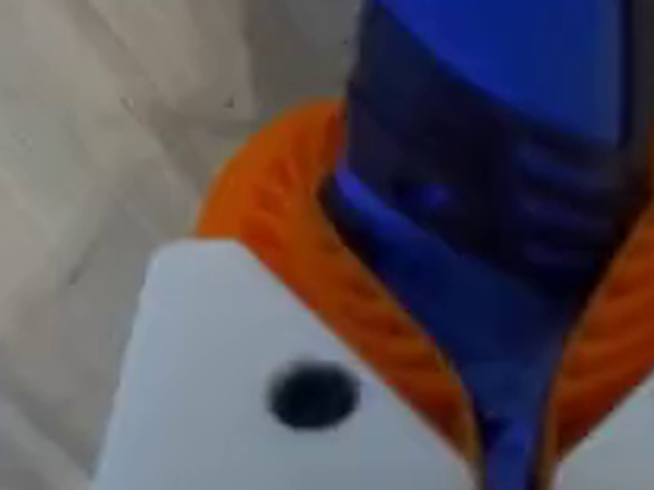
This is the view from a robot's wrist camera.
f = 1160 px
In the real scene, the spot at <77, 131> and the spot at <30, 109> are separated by 0.5 inches, point to point.
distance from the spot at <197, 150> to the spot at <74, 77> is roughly 1.5 inches
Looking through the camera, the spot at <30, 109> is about 12.2 inches away.
